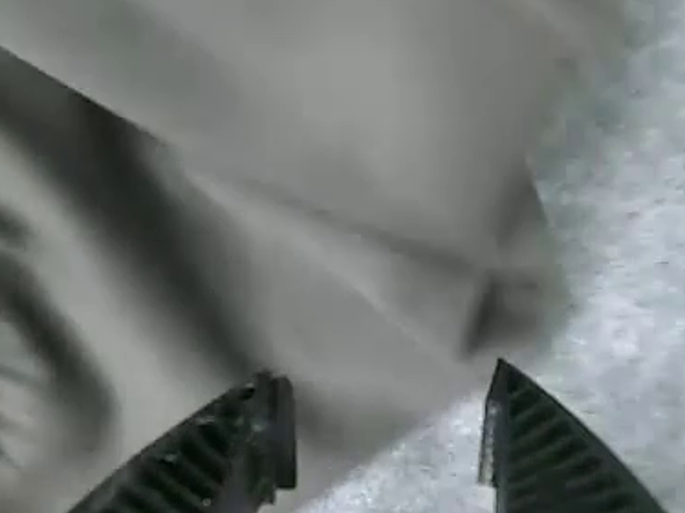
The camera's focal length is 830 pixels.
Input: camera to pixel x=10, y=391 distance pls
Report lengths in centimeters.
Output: approx. 19 centimeters
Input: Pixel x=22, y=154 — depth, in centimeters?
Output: approx. 17 centimeters
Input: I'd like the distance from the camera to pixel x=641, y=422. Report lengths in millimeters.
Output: approx. 190 millimeters
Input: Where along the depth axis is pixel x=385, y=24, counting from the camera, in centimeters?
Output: approx. 15 centimeters
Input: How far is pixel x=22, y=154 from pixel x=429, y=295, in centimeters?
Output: approx. 9 centimeters
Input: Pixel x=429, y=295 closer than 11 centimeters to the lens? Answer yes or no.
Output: no
